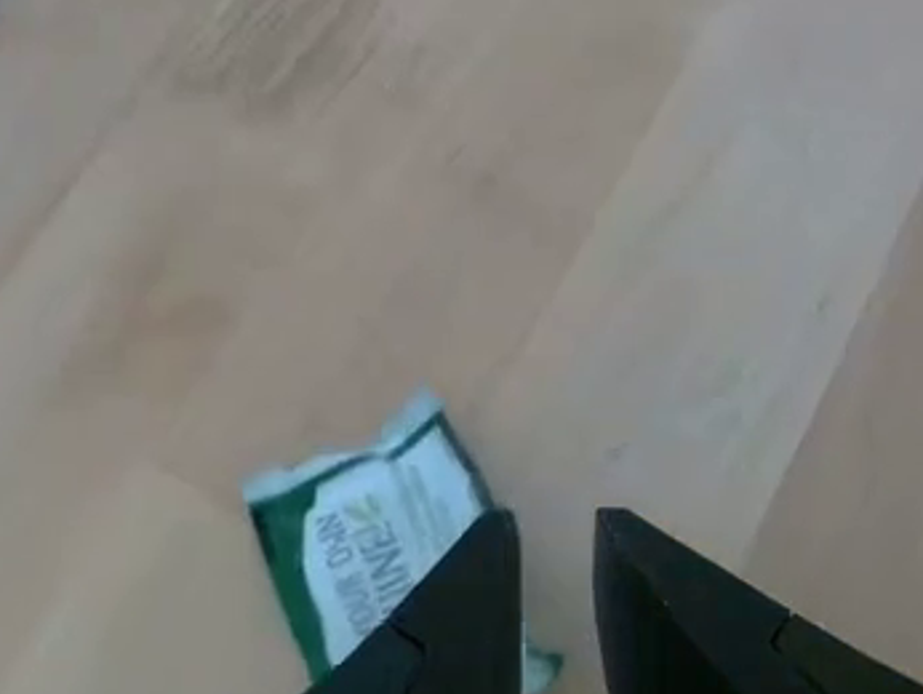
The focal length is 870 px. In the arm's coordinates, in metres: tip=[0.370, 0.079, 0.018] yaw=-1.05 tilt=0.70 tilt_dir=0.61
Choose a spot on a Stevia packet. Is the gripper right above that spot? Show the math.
Stevia packet: pixel (364, 537)
Going straight down, the gripper lands at: (547, 565)
Offset right in the image ≈ -0.028 m
Offset up in the image ≈ 0.005 m
Image right, in the arm's axes = (cos(yaw), sin(yaw)) = (cos(-1.05), sin(-1.05)) = (0.498, -0.867)
Image up, in the arm's axes = (-sin(yaw), cos(yaw)) = (0.867, 0.498)
Move = offset right · image right + offset up · image up = -0.028 · (0.498, -0.867) + 0.005 · (0.867, 0.498) = (-0.010, 0.027) m
New position = tip + move = (0.370, 0.079) + (-0.010, 0.027) = (0.360, 0.106) m
Length of the move = √((-0.010)² + 0.027²) = 0.029 m
Lined up (within 0.02 m)? 0.029 ≥ 0.02, so no
